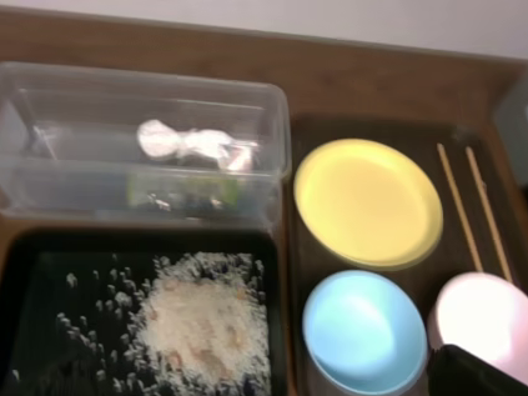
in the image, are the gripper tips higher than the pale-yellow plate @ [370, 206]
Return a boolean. false
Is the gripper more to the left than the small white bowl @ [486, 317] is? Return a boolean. true
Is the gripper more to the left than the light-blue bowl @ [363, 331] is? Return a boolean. true
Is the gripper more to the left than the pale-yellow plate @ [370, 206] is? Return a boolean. true
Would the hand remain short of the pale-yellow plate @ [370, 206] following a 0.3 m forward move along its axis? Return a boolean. true
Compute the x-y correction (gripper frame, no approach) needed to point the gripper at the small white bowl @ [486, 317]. right 0.246 m and down 0.212 m
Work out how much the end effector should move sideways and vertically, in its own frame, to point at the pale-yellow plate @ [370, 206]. right 0.137 m and down 0.132 m
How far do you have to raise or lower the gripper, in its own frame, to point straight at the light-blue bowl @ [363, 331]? down 0.213 m
